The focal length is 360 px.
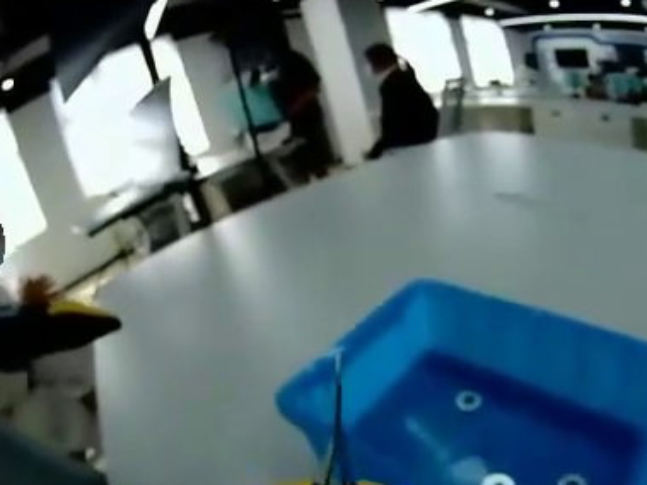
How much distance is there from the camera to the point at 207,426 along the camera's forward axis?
0.715 ft

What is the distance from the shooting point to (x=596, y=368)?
0.14 metres

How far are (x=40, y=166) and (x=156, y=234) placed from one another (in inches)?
91.56

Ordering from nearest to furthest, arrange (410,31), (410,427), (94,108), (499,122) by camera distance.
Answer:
(410,427) < (499,122) < (94,108) < (410,31)

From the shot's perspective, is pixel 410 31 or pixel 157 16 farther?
pixel 410 31

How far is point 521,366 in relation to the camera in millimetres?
176

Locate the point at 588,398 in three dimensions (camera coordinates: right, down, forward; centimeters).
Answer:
(14.3, 7.7, 14.3)

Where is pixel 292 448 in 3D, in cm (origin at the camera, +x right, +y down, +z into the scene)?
(-1.9, 11.8, 18.5)

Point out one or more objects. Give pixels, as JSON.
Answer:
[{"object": "tweezers", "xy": [337, 420]}]

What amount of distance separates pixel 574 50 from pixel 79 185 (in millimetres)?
6192

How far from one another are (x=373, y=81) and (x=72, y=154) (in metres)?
3.30

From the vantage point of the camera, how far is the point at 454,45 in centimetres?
459.5

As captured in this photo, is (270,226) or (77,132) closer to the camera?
(270,226)

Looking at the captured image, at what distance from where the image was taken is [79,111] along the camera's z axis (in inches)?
120.86

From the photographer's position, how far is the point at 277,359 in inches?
10.66

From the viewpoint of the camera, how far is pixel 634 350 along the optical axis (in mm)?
121

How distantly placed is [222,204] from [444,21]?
428.4 cm

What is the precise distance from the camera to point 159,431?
0.726 ft
